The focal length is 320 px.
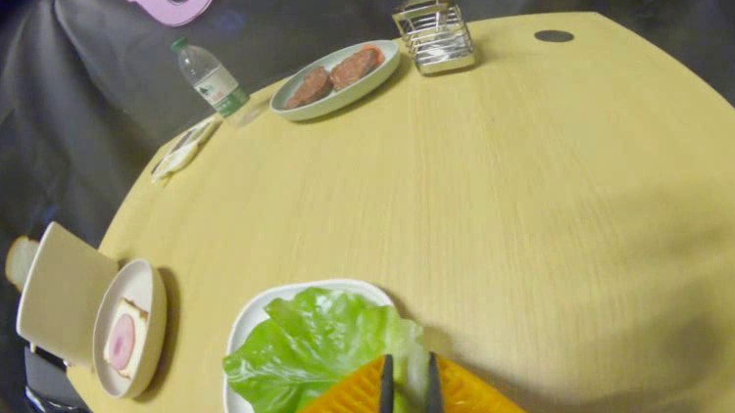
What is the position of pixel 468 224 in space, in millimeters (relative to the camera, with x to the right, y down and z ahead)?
(71, 14, 217)

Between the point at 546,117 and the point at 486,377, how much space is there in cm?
25.9

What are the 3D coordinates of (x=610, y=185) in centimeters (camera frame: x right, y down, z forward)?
(17.4, -2.3, 18.6)

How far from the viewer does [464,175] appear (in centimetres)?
25.1

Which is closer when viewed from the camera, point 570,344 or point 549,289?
point 570,344

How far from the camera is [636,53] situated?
0.910 feet

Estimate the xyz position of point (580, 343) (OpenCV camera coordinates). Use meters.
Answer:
(0.112, 0.083, 0.129)

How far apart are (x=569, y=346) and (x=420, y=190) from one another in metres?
0.17

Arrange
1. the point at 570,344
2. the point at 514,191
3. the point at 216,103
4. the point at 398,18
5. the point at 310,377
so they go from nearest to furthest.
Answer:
the point at 570,344, the point at 310,377, the point at 514,191, the point at 398,18, the point at 216,103

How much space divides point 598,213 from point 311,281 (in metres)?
0.22

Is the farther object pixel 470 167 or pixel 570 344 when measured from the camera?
pixel 470 167

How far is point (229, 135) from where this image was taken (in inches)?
22.66

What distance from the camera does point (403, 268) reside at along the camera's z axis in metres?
0.21

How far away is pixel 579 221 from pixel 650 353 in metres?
0.11

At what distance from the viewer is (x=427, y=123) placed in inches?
12.72

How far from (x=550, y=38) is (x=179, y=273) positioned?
63.2 centimetres

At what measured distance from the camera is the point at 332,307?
0.18 meters

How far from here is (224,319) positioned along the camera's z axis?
0.830 feet

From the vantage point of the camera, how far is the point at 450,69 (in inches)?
15.15

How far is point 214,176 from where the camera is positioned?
0.47 m

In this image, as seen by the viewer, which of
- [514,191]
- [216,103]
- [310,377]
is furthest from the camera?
[216,103]

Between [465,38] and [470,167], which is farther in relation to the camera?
[465,38]

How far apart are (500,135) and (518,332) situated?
198mm
